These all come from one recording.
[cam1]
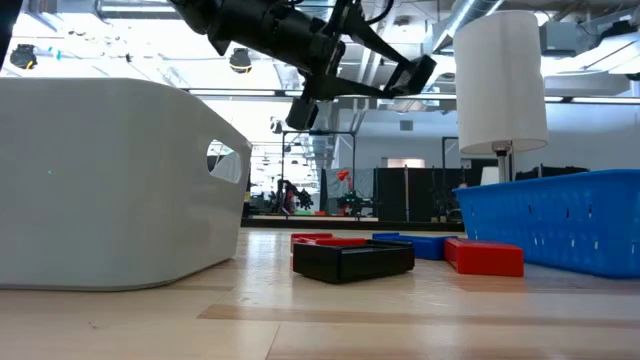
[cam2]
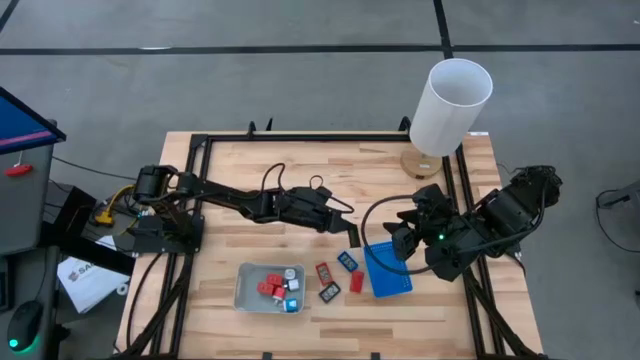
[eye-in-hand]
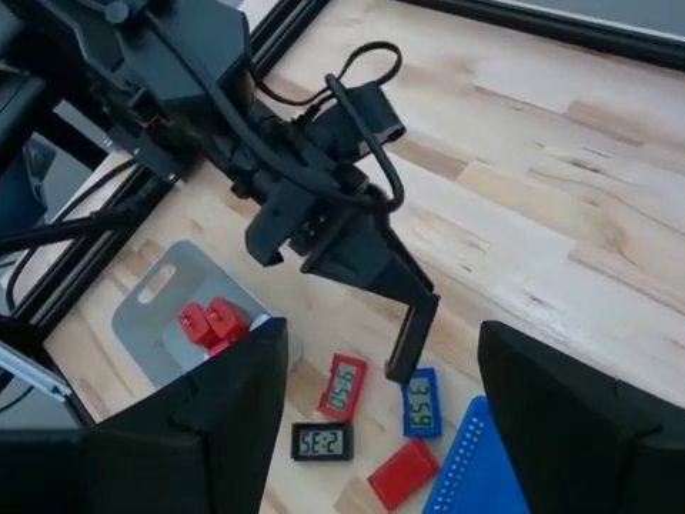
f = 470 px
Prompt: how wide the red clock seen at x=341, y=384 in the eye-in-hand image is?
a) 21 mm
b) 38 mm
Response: b) 38 mm

